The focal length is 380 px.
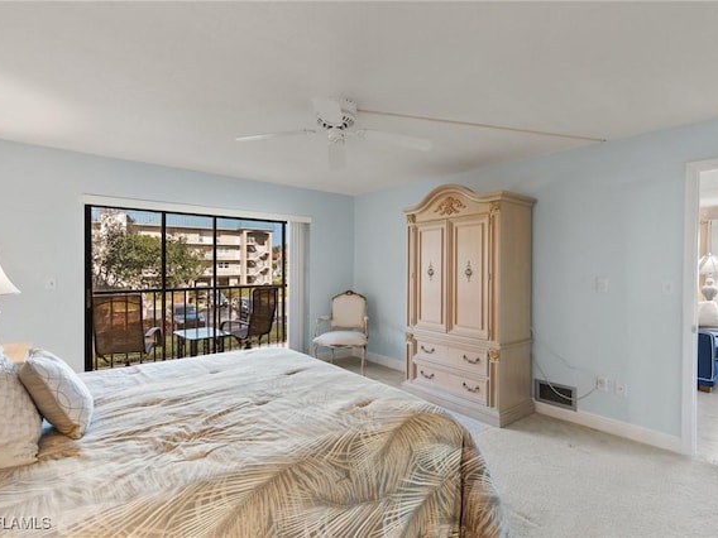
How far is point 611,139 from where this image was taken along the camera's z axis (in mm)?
3075

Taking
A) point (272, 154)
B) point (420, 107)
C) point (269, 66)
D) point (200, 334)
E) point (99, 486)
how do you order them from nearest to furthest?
point (99, 486) → point (269, 66) → point (420, 107) → point (272, 154) → point (200, 334)

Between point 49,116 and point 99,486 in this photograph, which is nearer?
point 99,486

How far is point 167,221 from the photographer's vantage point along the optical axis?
4.48 meters

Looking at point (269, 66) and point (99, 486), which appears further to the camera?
point (269, 66)

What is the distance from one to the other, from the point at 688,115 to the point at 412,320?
280cm

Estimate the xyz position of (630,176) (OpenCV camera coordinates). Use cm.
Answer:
(218, -75, 301)

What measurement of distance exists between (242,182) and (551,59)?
3.61m

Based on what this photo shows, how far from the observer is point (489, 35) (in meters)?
1.72

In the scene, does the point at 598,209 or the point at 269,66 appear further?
the point at 598,209

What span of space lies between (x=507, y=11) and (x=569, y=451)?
2865mm

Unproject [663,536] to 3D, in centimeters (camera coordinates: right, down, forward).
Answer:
(155, 136, 190)

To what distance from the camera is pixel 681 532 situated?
1926 millimetres

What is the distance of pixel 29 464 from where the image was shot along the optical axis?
1295mm

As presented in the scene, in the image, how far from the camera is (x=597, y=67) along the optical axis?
1.98m

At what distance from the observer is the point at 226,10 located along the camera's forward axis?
5.17 feet

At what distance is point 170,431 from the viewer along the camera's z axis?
5.05 feet

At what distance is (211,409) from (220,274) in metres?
3.59

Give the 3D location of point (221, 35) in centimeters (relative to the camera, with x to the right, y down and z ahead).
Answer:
(-63, -107, 176)

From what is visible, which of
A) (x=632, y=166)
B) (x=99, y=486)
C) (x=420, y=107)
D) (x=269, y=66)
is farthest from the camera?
(x=632, y=166)

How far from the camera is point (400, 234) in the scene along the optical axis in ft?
16.3

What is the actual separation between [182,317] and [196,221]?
1.30 m

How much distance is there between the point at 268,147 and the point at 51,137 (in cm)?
174
